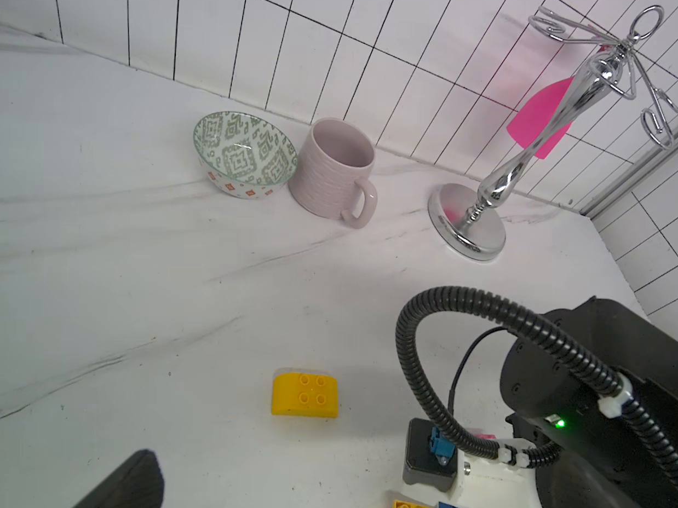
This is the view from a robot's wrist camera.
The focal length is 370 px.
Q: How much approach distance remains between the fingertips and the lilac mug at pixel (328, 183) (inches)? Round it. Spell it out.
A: fifteen inches
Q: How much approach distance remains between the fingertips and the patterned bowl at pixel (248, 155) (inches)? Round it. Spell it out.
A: sixteen inches
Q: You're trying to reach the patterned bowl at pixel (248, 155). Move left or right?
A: left
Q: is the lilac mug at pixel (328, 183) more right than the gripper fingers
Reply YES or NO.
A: NO
